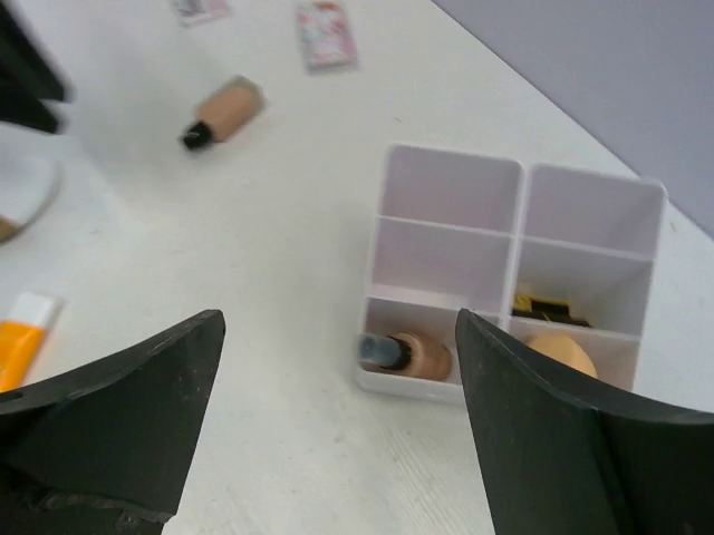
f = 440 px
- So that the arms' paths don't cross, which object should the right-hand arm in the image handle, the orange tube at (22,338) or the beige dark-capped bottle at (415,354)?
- The beige dark-capped bottle
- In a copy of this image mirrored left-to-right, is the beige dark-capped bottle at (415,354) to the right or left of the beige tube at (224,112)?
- Left
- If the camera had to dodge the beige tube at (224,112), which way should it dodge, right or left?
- Right
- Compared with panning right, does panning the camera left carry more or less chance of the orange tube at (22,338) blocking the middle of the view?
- More
